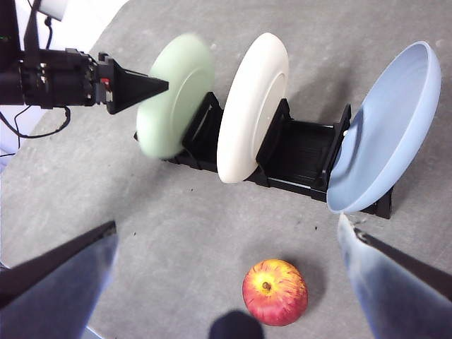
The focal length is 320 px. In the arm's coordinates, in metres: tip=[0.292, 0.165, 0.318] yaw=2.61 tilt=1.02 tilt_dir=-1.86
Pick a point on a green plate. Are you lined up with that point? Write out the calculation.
Green plate: pixel (184, 63)
Spot straight below the gripper: (323, 332)
Offset right in the picture ≈ -0.115 m
Offset up in the picture ≈ 0.307 m
Picture right, in the arm's axes = (cos(yaw), sin(yaw)) = (cos(2.61), sin(2.61)) = (-0.862, 0.507)
Picture up, in the arm's axes = (-sin(yaw), cos(yaw)) = (-0.507, -0.862)
Move = offset right * picture right + offset up * picture up = -0.115 * (-0.862, 0.507) + 0.307 * (-0.507, -0.862) = (-0.057, -0.323) m
Goal = tip + move = (0.292, 0.165) + (-0.057, -0.323) = (0.235, -0.158) m
Length of the move = sqrt((-0.057)^2 + (-0.323)^2) = 0.328 m
Lined up (within 0.02 m)? 0.328 >= 0.02, so no
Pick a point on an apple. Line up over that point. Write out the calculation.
Apple: pixel (269, 303)
Spot straight below the gripper: (323, 332)
Offset right in the picture ≈ 0.021 m, ignoring height (the point only appears left of the landing spot because of the viewpoint)
Offset up in the picture ≈ -0.036 m, ignoring height (the point only appears above the landing spot because of the viewpoint)
Picture right, in the arm's axes = (cos(yaw), sin(yaw)) = (cos(2.61), sin(2.61)) = (-0.862, 0.507)
Picture up, in the arm's axes = (-sin(yaw), cos(yaw)) = (-0.507, -0.862)
Move = offset right * picture right + offset up * picture up = 0.021 * (-0.862, 0.507) + (-0.036) * (-0.507, -0.862) = (0.000, 0.042) m
Goal = tip + move = (0.292, 0.165) + (0.000, 0.042) = (0.292, 0.207) m
Length of the move = sqrt(0.000^2 + 0.042^2) = 0.042 m
Lined up to begin with (within 0.02 m)? 0.042 >= 0.02, so no
